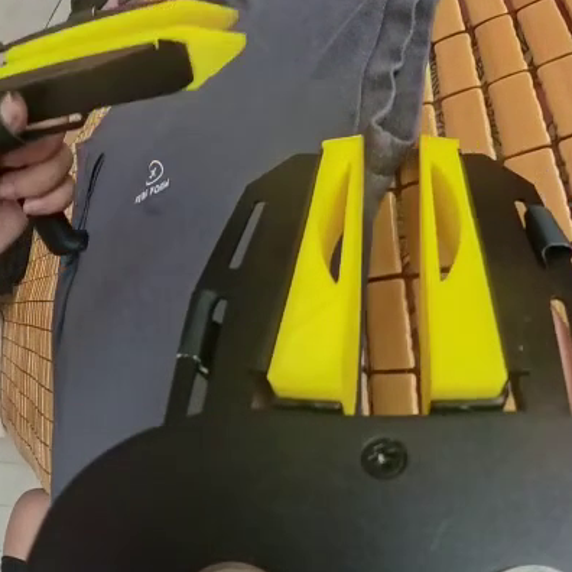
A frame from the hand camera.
The distance from the camera to the point at (x=282, y=311) is 7.8 cm.
The distance from the camera to the point at (x=470, y=345) is 6.6 cm.
Between the point at (x=392, y=98) and the point at (x=298, y=140), the more distant from the lens is the point at (x=298, y=140).
The point at (x=370, y=304) and the point at (x=549, y=348) differ in depth, and the closer of them is the point at (x=549, y=348).
distance from the point at (x=278, y=358) to the point at (x=298, y=140) is roughly 16.6 cm
Judging by eye, the point at (x=278, y=358) is 7.2 cm from the camera.
